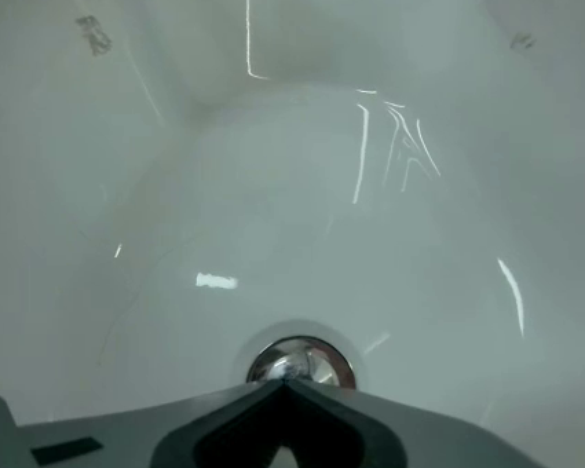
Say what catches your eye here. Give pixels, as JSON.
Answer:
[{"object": "chrome drain stopper", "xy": [299, 364]}]

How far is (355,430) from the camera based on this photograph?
0.049 meters

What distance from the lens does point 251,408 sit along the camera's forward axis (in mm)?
68

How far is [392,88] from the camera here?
0.387 metres

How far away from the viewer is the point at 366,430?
0.048 metres
